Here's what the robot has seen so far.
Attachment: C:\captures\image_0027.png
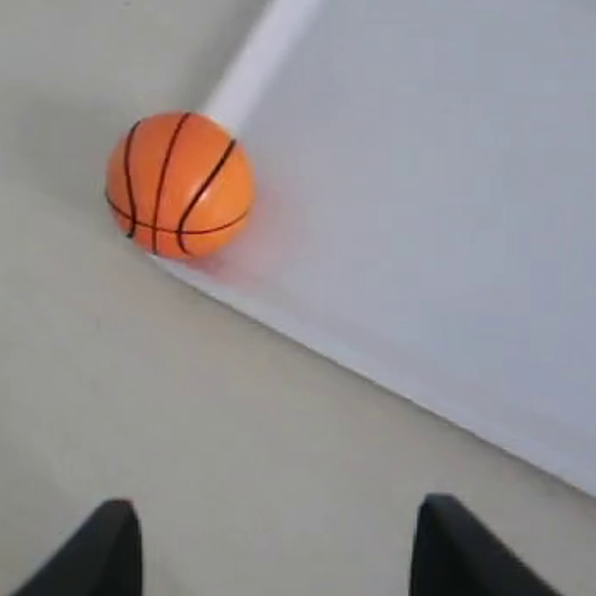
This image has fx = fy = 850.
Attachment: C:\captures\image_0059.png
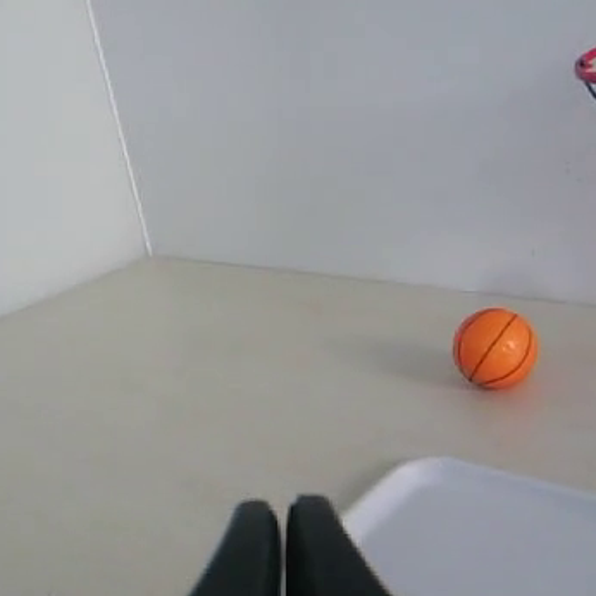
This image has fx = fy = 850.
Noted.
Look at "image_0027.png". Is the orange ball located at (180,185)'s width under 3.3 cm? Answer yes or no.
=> No
